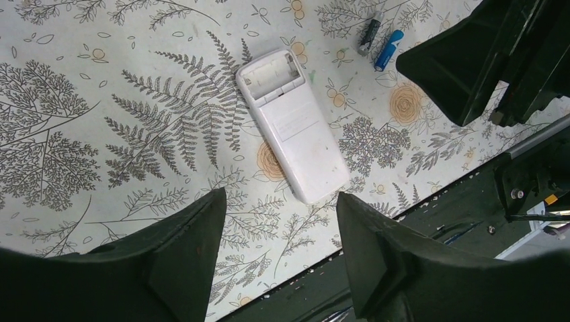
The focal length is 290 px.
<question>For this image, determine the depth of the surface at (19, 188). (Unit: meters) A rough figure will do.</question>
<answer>about 0.20 m</answer>
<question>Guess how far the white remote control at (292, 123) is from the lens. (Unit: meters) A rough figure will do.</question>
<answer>about 0.24 m</answer>
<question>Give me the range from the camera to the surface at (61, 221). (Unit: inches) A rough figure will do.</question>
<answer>about 8 in</answer>
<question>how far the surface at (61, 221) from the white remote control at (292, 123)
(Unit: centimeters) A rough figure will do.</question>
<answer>about 19 cm</answer>
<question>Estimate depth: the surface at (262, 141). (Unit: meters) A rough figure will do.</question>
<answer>about 0.26 m</answer>
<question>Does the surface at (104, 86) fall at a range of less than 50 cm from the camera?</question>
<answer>yes</answer>
